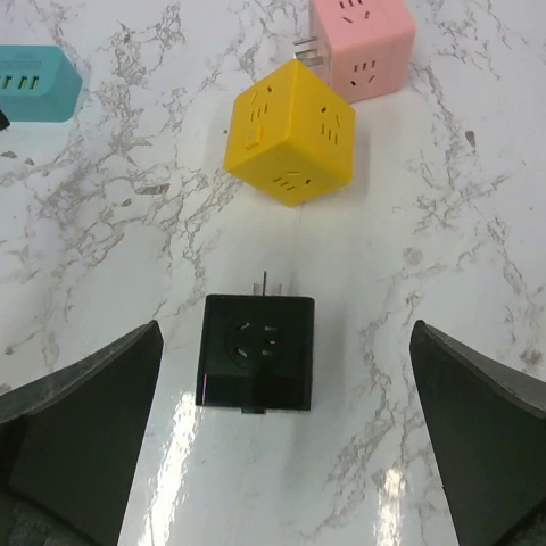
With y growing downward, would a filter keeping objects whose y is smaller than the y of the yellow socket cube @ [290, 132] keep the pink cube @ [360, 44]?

Yes.

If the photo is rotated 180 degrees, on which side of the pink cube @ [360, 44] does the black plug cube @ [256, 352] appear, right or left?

Right.

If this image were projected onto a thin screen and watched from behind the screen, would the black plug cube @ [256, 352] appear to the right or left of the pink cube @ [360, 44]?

Right.

